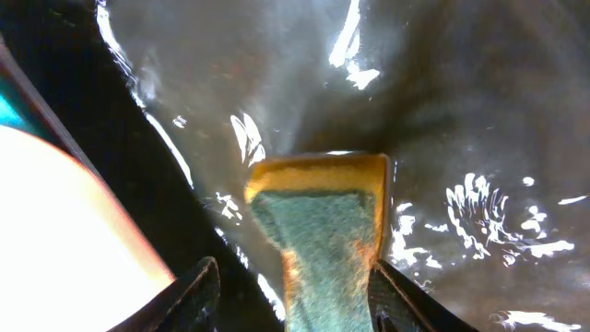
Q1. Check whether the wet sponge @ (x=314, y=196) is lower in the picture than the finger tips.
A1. No

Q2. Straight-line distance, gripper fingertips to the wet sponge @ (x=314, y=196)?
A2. About 2.6 cm

